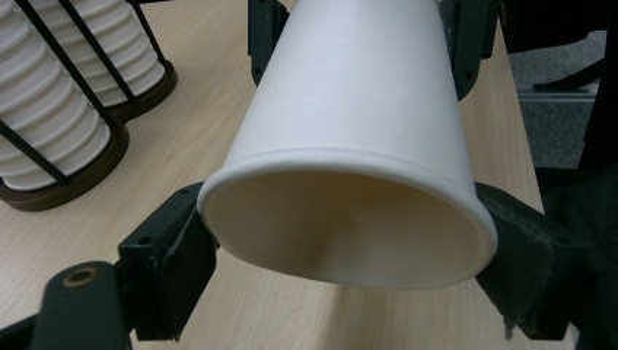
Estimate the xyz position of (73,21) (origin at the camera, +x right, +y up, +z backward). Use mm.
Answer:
(-180, 118, -240)

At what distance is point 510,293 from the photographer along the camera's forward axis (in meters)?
0.073

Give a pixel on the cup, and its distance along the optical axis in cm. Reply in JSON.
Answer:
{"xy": [350, 146], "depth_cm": 5.8}

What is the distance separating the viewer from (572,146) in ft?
2.868

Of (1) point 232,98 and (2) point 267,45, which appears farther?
(1) point 232,98

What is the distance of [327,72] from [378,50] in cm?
1.4

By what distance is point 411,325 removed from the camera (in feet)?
0.482

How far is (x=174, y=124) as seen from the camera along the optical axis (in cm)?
28.6

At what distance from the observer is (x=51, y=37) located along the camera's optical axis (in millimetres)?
223

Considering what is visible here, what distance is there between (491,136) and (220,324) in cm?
20.6

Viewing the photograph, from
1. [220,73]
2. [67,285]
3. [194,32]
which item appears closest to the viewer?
[67,285]

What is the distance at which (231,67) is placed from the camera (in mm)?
338

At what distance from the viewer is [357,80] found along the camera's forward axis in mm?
67

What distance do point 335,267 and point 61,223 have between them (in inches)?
8.91

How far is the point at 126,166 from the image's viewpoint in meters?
0.258

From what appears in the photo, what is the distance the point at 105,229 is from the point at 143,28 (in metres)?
0.199

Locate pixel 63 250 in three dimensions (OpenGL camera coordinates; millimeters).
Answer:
(-166, -50, -212)

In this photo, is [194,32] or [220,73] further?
[194,32]
